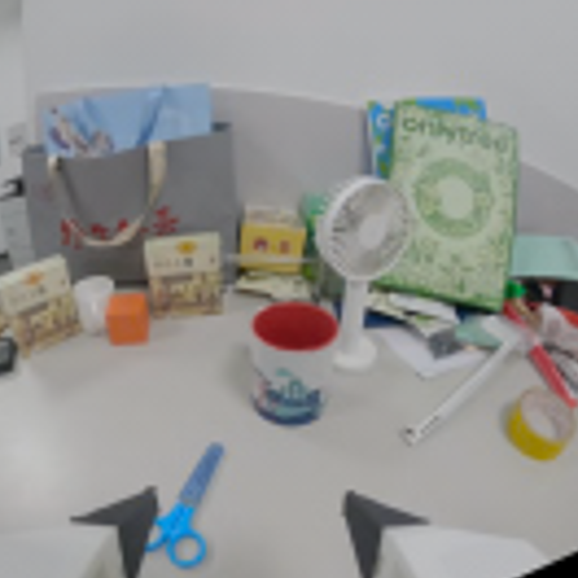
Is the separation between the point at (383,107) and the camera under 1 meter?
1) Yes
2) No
1
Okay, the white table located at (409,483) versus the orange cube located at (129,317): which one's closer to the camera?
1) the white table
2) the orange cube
1
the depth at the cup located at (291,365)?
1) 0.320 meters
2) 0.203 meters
1
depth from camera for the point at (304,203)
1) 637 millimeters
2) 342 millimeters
1
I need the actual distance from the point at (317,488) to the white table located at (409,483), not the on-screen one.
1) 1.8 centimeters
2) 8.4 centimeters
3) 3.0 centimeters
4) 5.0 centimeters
2
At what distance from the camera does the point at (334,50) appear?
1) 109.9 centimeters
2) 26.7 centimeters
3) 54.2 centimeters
3
